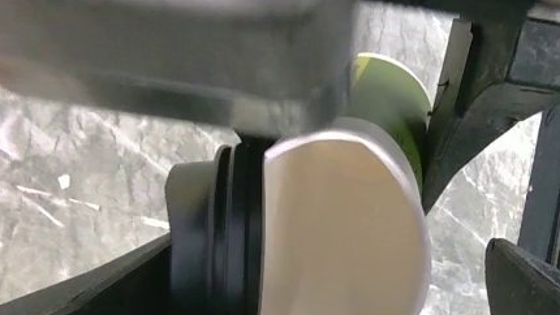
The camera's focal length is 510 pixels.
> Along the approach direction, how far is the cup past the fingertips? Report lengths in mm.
6
